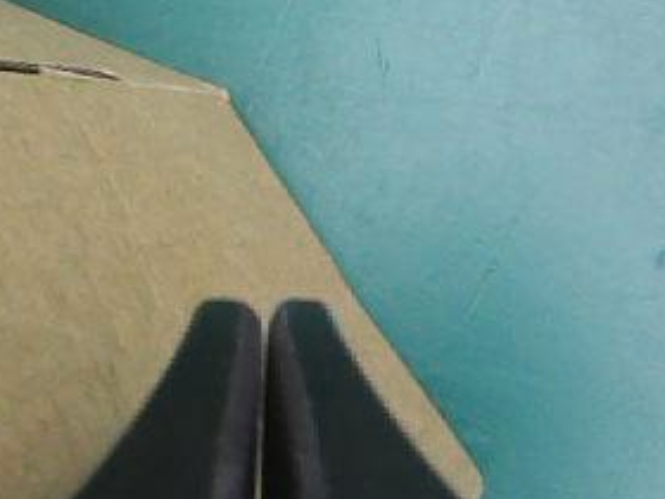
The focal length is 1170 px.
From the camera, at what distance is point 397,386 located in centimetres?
26.2

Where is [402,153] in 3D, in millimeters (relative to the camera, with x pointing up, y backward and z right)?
(22, -271, 16)

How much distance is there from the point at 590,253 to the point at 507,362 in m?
0.030

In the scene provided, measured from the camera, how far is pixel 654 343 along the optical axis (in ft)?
0.871

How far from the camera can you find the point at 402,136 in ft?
0.891

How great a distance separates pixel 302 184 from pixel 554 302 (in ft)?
0.202

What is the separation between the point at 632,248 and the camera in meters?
0.266

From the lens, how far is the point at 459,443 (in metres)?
0.269

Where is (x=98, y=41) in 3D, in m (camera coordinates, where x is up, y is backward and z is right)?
(0.049, -0.273, -0.056)

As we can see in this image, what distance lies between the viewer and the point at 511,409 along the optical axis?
0.268 meters

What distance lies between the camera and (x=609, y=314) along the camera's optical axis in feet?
0.874

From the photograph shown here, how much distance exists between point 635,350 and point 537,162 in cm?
4.5

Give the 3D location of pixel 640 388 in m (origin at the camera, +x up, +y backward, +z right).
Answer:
(-0.029, -0.266, 0.065)

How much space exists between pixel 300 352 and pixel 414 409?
15.8 centimetres

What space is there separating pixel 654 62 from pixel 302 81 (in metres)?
0.079

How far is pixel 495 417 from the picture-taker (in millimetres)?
269

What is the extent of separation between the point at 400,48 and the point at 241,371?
0.180m

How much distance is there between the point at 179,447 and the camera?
9.1 centimetres
